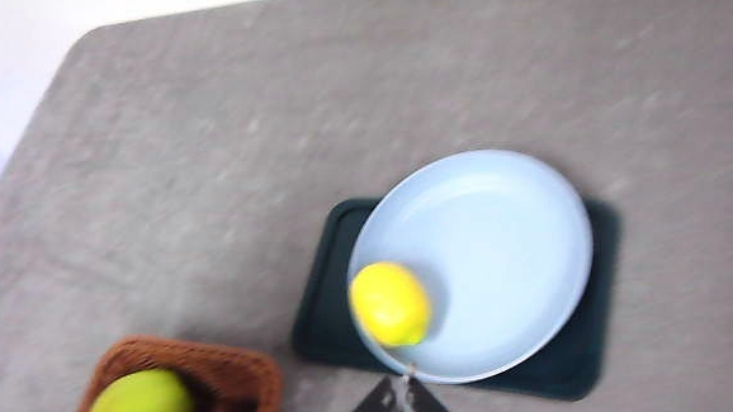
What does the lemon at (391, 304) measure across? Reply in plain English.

Somewhere near 0.073 metres.

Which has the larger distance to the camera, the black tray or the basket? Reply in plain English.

The basket is further.

